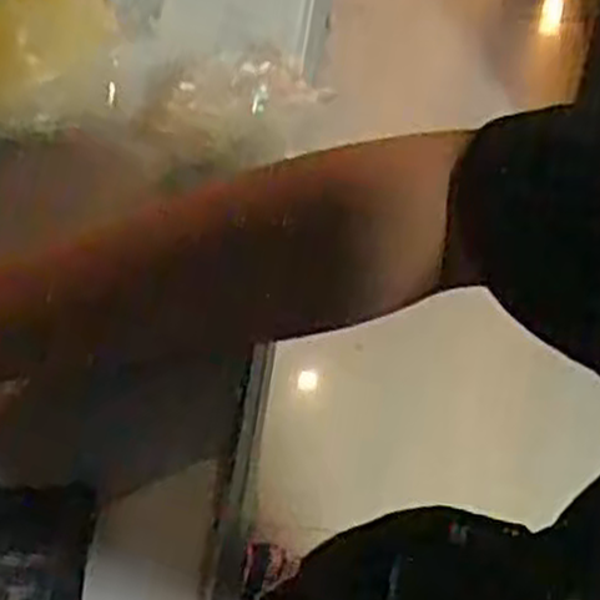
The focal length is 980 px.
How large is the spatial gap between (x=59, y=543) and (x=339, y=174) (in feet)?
0.643

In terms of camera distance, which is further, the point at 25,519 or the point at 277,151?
the point at 277,151

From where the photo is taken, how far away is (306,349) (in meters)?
0.442

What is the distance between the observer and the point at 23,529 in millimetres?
378

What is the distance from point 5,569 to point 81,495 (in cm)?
3.9

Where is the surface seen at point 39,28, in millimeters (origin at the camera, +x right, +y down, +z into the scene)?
(-140, -146, 529)

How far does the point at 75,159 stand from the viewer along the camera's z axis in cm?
50.5

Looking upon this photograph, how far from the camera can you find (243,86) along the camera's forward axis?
47.6 centimetres

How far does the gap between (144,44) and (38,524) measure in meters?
0.295

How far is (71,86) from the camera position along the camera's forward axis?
52.9cm

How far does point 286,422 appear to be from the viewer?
0.465 meters

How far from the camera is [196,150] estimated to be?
1.555 ft

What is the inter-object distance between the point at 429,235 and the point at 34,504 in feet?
0.676

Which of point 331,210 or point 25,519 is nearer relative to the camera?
point 25,519

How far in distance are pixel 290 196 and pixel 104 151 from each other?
0.113 meters

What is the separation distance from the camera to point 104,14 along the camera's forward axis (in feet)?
1.818

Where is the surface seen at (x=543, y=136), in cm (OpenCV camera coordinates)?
(10.0, -6.7, 40.9)

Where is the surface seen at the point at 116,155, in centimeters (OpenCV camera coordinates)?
(-9.3, -7.3, 49.6)

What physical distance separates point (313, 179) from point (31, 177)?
0.165m

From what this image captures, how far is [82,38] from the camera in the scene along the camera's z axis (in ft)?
1.787
